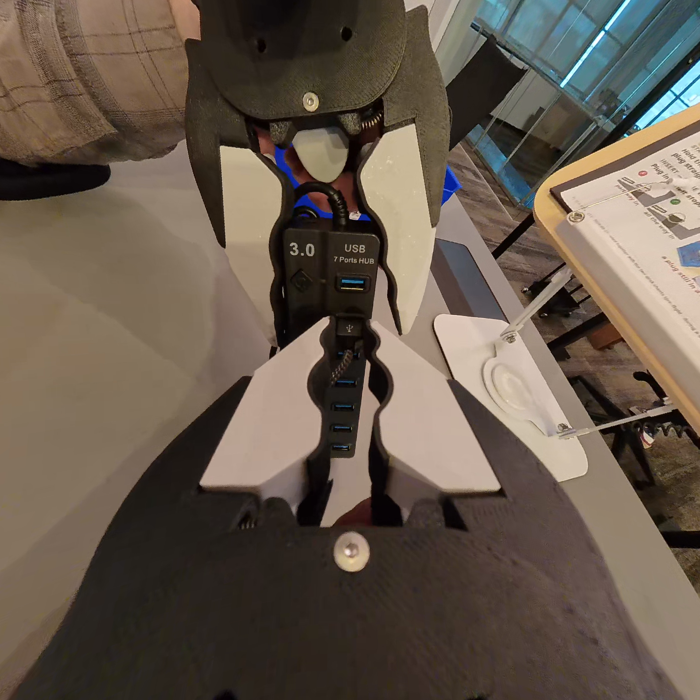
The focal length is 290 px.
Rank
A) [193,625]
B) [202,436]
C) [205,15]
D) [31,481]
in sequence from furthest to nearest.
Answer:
[31,481] > [205,15] > [202,436] > [193,625]

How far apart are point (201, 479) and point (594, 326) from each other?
2060 millimetres

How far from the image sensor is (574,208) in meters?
0.28

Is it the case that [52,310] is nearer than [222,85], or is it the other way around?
[222,85]

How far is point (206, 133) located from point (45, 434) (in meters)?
0.21

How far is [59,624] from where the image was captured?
15.1cm

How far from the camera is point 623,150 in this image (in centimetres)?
28.6

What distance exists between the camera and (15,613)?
147mm

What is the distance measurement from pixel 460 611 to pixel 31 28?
1.093ft

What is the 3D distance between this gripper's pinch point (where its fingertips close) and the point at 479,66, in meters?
1.38

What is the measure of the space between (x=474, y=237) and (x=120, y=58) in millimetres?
563

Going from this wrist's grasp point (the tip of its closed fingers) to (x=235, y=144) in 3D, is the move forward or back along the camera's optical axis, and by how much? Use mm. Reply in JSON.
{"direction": "back", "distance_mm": 32}

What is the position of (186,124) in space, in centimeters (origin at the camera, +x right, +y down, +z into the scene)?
(-6.5, -9.0, 11.7)

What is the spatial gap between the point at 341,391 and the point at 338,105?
0.13m

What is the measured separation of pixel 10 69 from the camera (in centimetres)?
18.6

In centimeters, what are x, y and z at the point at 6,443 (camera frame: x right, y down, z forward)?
(-20.8, 5.6, 17.8)

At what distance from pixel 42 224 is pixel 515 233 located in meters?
1.93

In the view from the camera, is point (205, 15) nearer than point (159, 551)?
No

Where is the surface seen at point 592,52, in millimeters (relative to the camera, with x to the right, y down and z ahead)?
(3466, -4247, 4195)

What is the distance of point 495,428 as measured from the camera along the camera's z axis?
77 millimetres

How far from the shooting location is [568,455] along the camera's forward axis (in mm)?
356

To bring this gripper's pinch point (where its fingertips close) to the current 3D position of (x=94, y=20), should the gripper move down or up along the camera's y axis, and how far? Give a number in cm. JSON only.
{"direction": "up", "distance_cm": 17.4}

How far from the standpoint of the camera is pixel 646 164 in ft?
0.89

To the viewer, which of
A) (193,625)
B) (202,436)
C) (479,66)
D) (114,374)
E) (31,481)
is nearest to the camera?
(193,625)

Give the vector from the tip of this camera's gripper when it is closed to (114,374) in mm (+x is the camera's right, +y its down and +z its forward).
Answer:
(-176, 33, 66)

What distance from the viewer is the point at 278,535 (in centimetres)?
5.2

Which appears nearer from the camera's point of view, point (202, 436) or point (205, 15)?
point (202, 436)
